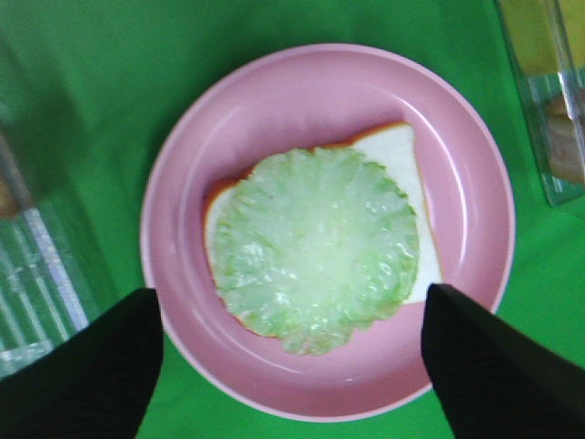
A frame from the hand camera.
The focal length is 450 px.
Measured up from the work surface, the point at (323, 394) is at 2.0cm.
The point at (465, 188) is 1.5cm above the work surface.
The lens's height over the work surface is 26.2cm.
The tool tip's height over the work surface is 14.9cm.
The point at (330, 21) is 0.0cm above the work surface.
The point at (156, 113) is 0.0cm above the work surface.
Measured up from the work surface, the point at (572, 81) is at 4.6cm.
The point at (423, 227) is 2.5cm above the work surface.
